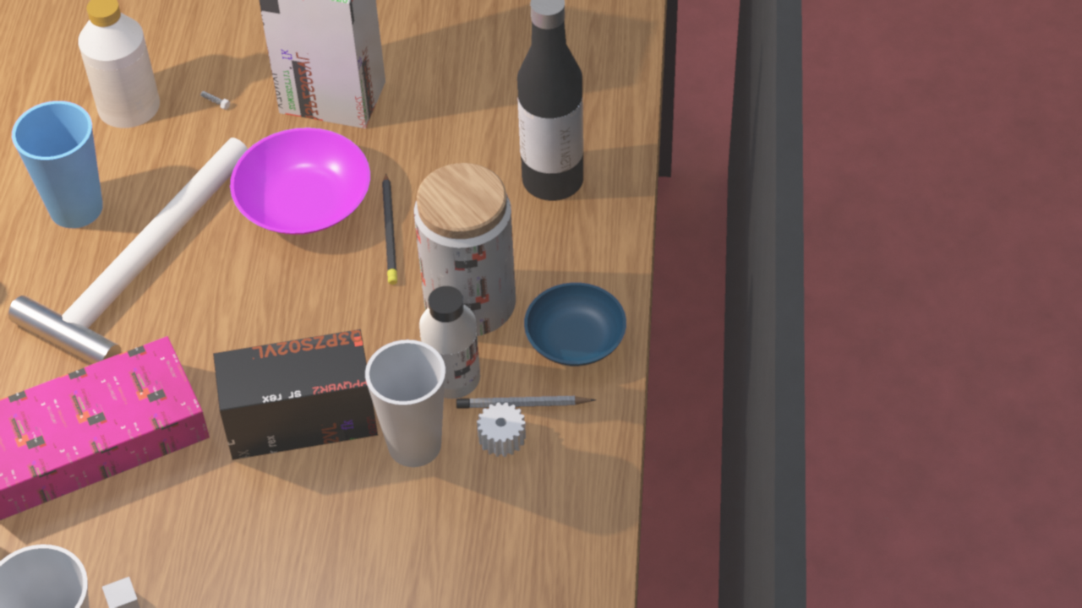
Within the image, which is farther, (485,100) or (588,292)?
(485,100)

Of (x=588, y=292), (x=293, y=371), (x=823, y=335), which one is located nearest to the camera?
(x=293, y=371)

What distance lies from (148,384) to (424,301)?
0.259 metres

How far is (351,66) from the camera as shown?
6.432 feet

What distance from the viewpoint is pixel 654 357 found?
274.9 centimetres

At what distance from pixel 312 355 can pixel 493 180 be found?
21.7 cm

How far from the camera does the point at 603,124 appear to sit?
202.4cm

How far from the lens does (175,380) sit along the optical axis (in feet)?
5.883

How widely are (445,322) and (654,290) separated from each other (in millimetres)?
1094

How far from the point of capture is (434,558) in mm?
1725

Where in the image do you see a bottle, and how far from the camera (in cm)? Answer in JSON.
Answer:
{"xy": [117, 66], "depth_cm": 197.0}

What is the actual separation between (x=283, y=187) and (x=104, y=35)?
0.222 metres

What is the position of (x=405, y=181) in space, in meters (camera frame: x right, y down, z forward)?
(-0.131, -0.118, 1.984)

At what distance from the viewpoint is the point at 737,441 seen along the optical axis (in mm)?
2079

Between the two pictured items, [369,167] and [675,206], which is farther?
[675,206]

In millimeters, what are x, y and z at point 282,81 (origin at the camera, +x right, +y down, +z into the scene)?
(-252, -217, 2004)

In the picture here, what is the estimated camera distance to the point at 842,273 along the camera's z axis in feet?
9.284

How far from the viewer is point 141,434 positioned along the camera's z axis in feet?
5.771
